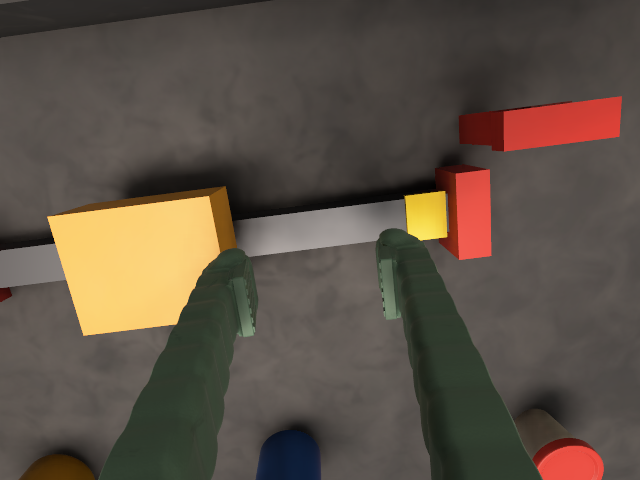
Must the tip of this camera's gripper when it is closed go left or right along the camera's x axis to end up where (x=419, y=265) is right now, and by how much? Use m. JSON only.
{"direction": "right", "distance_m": 0.048}

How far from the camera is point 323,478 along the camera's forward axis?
409 millimetres

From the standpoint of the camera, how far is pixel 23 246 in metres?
0.316

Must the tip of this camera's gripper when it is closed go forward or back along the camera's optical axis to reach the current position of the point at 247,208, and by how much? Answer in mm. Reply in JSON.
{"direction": "forward", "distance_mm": 104}

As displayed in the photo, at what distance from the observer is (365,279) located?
0.355 m

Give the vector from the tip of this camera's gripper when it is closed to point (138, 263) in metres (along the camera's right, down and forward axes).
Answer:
(-0.117, -0.005, 0.031)

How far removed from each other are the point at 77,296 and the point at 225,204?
0.116 m

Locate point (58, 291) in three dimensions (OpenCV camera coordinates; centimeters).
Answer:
(-23.0, 4.5, 35.3)

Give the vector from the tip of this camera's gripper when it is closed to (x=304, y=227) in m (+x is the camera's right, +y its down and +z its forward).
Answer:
(-0.010, -0.030, 0.078)

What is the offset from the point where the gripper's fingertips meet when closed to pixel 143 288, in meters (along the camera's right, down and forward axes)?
(-0.116, 0.012, 0.036)

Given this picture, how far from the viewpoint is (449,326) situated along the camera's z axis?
12.7 centimetres

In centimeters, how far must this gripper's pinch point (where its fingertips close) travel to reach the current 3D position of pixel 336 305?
13.4

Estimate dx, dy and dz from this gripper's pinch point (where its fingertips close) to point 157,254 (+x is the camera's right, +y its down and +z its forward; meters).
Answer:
(-0.104, -0.011, 0.030)

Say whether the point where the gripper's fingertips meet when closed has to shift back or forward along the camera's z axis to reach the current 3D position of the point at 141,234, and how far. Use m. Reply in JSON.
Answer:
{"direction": "forward", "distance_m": 0.026}

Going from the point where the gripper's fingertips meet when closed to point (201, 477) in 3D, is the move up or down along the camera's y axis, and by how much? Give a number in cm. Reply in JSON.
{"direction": "down", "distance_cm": 3.9}

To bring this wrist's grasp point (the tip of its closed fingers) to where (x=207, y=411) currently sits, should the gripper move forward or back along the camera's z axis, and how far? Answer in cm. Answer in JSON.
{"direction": "back", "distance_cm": 11.7}

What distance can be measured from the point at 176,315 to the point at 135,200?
0.086 metres

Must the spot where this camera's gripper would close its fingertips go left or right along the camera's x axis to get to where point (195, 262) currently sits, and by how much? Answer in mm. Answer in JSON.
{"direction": "left", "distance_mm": 80}

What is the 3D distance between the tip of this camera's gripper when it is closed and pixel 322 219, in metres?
0.085

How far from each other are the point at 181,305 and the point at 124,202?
3.26 inches
